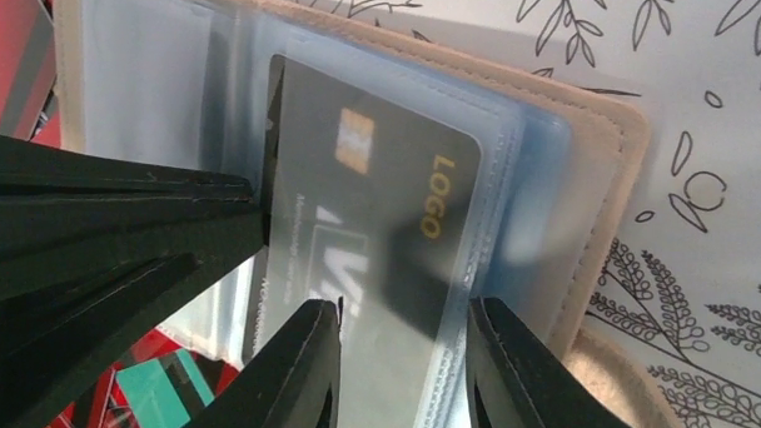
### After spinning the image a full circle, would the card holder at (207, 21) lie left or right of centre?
Left.

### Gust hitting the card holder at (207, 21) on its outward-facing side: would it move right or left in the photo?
Right.

